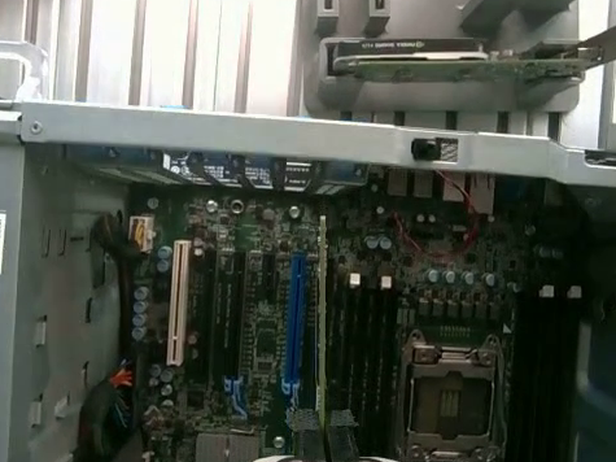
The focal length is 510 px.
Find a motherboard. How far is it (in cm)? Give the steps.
Pixel: (362, 301)
Edge pixels: (131, 331), (514, 321)
Size in the image = √((514 - 131)² + (331 - 321)²) = 383 px
Physical size ≈ 27.4 cm
Depth = focal length × physical size / size in the image = 510 × 27.4 / 383 = 36.5 cm
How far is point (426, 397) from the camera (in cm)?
36.7
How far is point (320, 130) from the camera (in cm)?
21.4
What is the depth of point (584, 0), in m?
0.388
